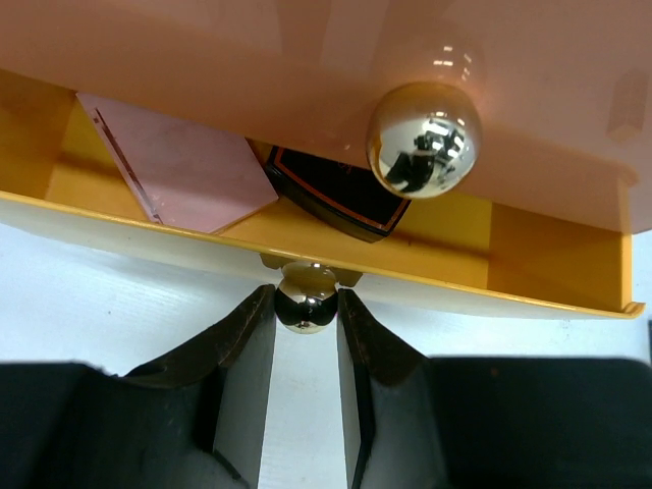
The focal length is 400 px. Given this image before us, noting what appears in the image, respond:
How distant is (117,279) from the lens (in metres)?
0.250

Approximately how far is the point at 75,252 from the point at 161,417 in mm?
239

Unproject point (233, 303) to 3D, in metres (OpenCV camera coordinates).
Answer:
(-0.059, 0.035, 0.267)

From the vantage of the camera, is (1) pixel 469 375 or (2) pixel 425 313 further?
(2) pixel 425 313

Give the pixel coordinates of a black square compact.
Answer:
[341,199]

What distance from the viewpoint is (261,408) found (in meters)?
0.119

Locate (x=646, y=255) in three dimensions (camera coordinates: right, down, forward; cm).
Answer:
(30.9, 0.4, 37.4)

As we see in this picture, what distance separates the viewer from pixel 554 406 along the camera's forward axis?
0.103 feet

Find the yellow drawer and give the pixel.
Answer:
[255, 239]

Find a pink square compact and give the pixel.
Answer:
[178, 168]

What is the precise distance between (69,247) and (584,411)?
0.912 ft

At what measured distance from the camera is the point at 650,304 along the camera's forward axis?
1.203 feet

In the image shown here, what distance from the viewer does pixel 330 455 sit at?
10.68 inches

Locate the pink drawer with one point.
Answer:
(205,60)

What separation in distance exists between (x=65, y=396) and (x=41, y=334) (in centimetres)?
25.1

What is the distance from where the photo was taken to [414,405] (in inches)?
1.72

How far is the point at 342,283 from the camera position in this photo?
14.7 centimetres

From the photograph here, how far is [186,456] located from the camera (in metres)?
0.060

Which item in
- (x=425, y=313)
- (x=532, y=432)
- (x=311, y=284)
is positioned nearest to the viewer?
(x=532, y=432)

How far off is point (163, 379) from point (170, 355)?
0.066ft

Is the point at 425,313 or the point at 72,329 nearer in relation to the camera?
the point at 72,329
